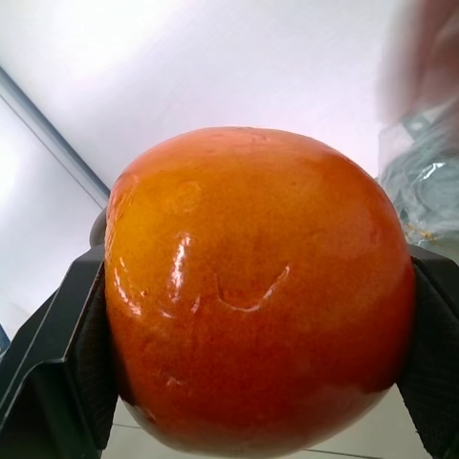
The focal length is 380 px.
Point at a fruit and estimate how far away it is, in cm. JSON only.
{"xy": [255, 288], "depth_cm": 5.9}
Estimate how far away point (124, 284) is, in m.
0.06
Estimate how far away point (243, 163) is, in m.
0.07
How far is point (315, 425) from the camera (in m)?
0.06
